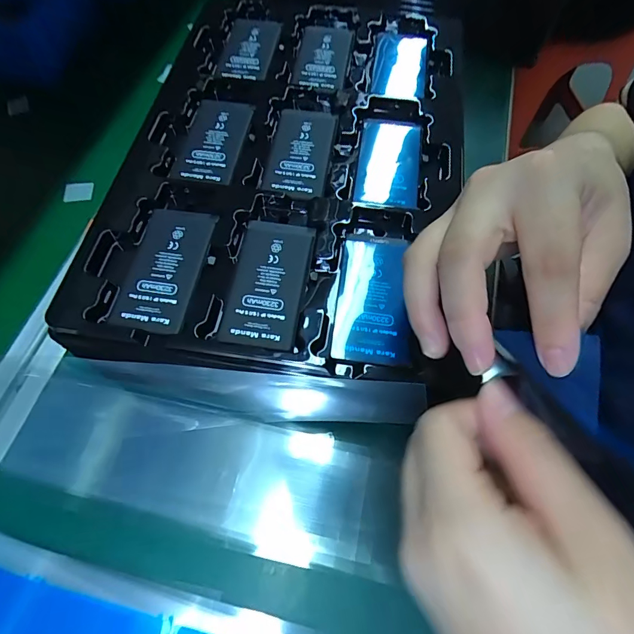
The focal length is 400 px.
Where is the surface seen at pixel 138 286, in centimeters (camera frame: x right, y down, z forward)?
(-10.4, -1.8, 23.5)

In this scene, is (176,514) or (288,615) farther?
(176,514)

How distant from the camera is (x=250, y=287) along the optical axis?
0.236 meters

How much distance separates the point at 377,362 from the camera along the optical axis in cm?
21.7

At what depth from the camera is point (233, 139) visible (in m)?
0.290

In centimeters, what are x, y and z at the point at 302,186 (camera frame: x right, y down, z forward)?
(-1.0, -8.8, 27.1)

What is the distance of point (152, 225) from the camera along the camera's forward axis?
10.20 inches

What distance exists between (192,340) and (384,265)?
11.9 centimetres

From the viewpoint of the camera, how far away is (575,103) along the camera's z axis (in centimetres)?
125.8

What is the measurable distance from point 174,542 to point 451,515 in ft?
0.598

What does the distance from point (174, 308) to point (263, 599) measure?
17.1 centimetres

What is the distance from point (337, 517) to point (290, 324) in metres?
0.125

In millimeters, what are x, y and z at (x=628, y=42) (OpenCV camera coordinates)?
(740, -652, 960)

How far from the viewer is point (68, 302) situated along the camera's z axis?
222 millimetres

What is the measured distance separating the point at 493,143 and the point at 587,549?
0.557 m

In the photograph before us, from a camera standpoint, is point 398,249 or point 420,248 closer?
point 420,248

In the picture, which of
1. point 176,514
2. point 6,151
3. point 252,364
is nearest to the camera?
point 252,364

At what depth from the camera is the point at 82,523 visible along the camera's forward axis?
9.62 inches

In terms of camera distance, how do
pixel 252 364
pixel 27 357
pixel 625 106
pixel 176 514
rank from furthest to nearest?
pixel 625 106, pixel 27 357, pixel 176 514, pixel 252 364

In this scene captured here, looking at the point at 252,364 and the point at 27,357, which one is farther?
the point at 27,357

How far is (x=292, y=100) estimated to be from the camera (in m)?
0.307

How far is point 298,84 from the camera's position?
1.026 feet
